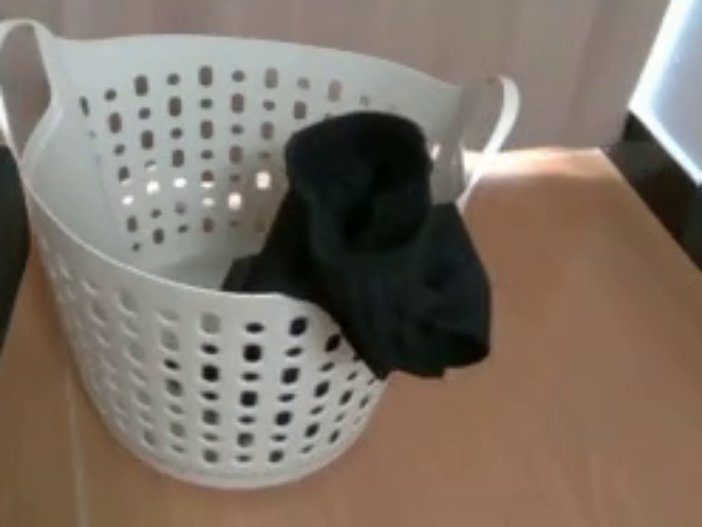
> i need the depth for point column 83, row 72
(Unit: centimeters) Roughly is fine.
Maybe 91 cm.
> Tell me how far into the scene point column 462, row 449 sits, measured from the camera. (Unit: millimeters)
About 983 mm.
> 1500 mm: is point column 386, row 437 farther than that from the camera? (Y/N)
N
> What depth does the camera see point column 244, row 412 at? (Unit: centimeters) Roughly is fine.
The depth is 79 cm.
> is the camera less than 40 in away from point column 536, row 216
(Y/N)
N
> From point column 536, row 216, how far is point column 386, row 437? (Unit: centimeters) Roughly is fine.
Approximately 48 cm.
